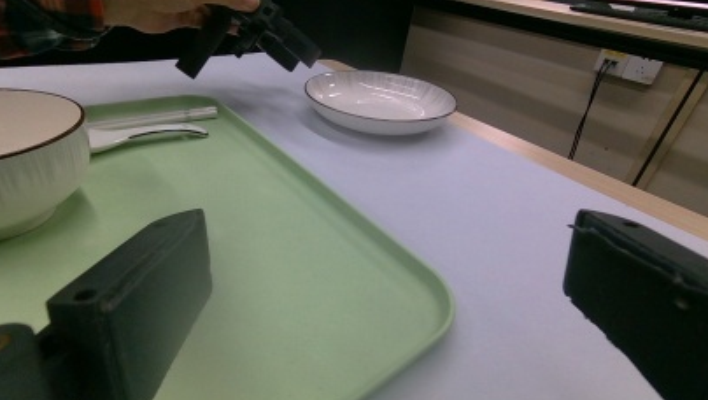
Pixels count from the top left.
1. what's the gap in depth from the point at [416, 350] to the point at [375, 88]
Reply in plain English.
The depth gap between the point at [416, 350] and the farther point at [375, 88] is 332 mm.
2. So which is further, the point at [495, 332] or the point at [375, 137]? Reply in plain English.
For the point at [495, 332] versus the point at [375, 137], the deeper object is the point at [375, 137].
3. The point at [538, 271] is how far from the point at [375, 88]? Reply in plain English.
The point at [375, 88] and the point at [538, 271] sit about 340 mm from each other.
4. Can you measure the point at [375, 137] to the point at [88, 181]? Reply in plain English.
The segment joining the point at [375, 137] and the point at [88, 181] has a length of 263 mm.
